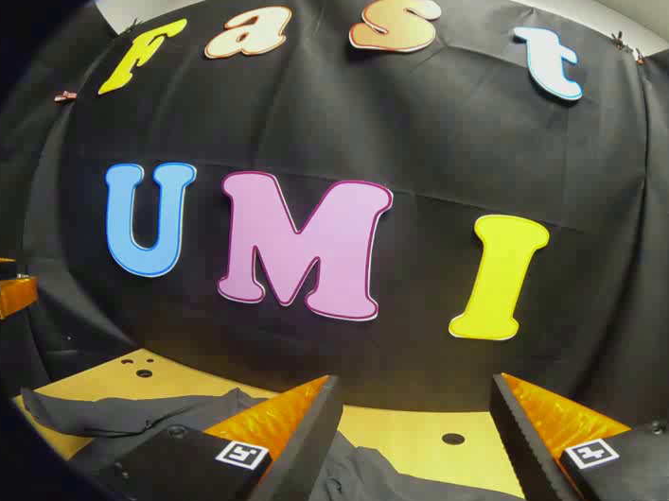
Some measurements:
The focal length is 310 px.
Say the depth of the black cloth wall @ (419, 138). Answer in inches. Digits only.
22.1

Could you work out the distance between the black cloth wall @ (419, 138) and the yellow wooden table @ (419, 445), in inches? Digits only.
29.7

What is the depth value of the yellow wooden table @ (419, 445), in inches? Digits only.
20.6

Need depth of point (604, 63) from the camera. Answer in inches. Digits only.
17.8

